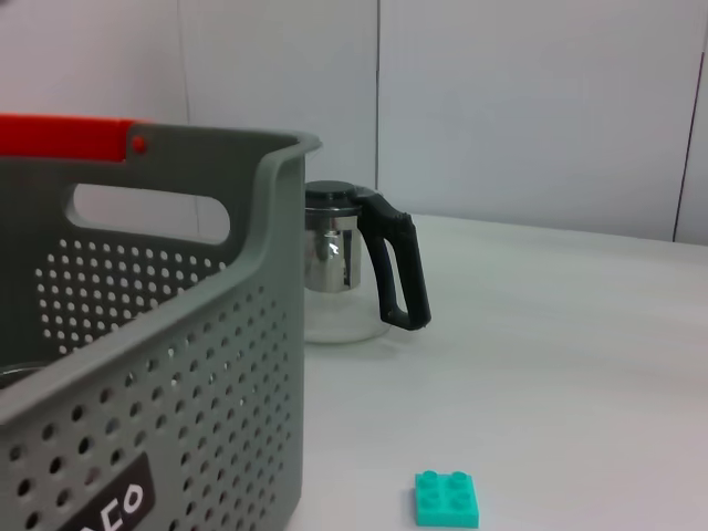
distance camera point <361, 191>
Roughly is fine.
21 in.

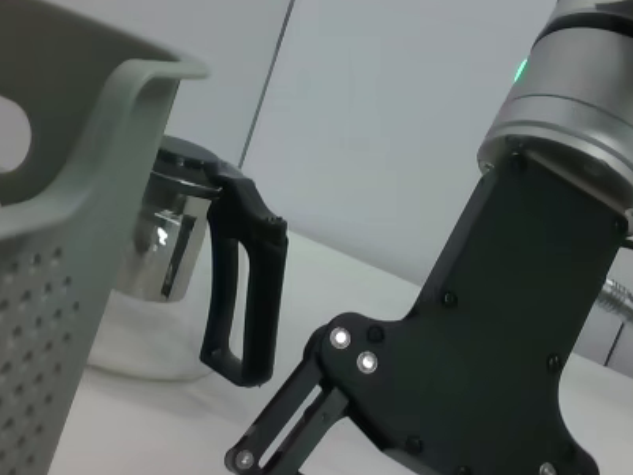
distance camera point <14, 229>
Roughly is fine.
8 in.

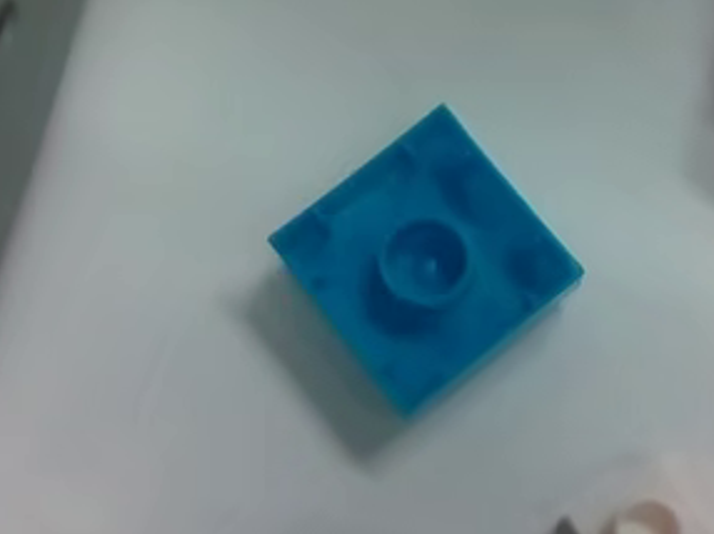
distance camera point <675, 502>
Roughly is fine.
8 in.

